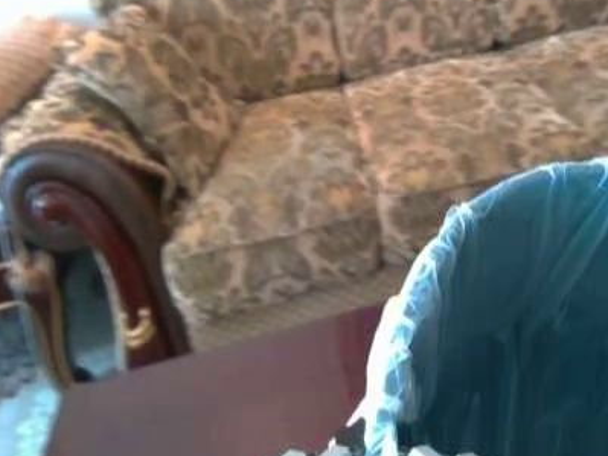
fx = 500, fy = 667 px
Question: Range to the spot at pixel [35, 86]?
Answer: The camera is 1535 millimetres from the spot at pixel [35, 86].

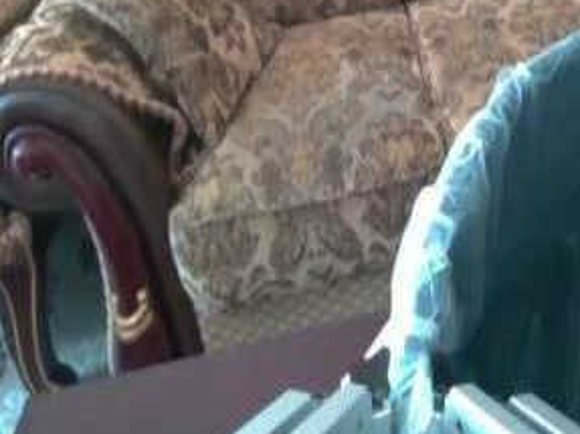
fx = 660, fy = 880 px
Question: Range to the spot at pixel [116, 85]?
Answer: The camera is 1270 millimetres from the spot at pixel [116, 85].

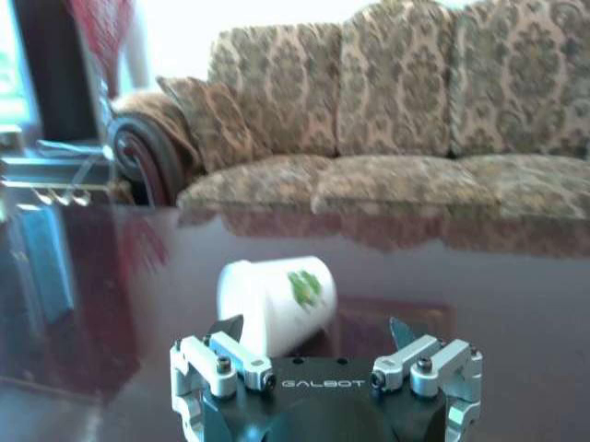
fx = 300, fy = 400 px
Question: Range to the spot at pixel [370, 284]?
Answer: The camera is 400 millimetres from the spot at pixel [370, 284].

